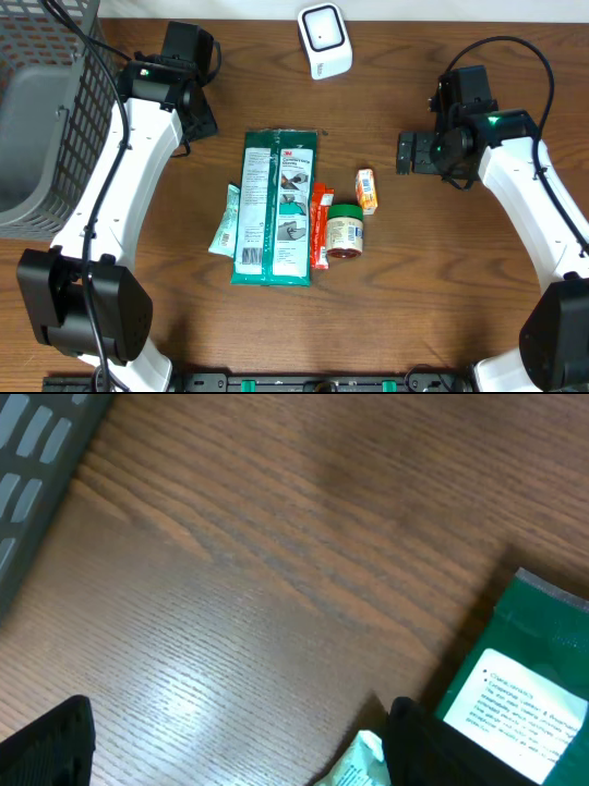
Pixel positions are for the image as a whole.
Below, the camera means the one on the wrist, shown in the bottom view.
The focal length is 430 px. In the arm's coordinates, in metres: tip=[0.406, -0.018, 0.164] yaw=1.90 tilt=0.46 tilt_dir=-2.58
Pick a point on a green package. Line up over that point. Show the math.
Green package: pixel (560, 688)
Where the gripper would land: (266, 621)
Error right in the picture ≈ 0.147 m
Error up in the picture ≈ -0.025 m
Picture right, in the arm's axes = (cos(yaw), sin(yaw)) = (cos(1.90), sin(1.90)) = (-0.323, 0.946)
Picture up, in the arm's axes = (-sin(yaw), cos(yaw)) = (-0.946, -0.323)
Move = error right × picture right + error up × picture up = 0.147 × (-0.323, 0.946) + (-0.025) × (-0.946, -0.323) = (-0.024, 0.147) m
New position = tip + move = (0.406, -0.018) + (-0.024, 0.147) = (0.382, 0.129) m
Length of the move = √((-0.024)² + 0.147²) = 0.149 m
Lined up already (within 0.02 m)? 0.149 ≥ 0.02, so no
